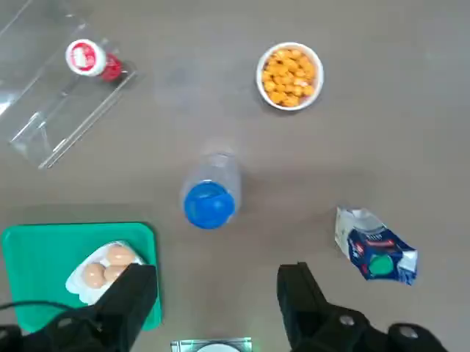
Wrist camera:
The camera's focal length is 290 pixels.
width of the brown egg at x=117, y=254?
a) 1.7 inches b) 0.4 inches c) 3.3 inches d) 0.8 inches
a)
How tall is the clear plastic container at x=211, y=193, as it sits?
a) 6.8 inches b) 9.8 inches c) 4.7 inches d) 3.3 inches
b)
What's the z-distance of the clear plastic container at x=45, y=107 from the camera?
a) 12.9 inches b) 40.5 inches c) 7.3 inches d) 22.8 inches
d)
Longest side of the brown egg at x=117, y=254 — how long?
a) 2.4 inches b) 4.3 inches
a)
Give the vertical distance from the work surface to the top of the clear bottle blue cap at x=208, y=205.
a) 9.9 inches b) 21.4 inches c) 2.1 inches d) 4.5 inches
a)
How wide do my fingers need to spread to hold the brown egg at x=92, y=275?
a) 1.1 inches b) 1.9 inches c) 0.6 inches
b)
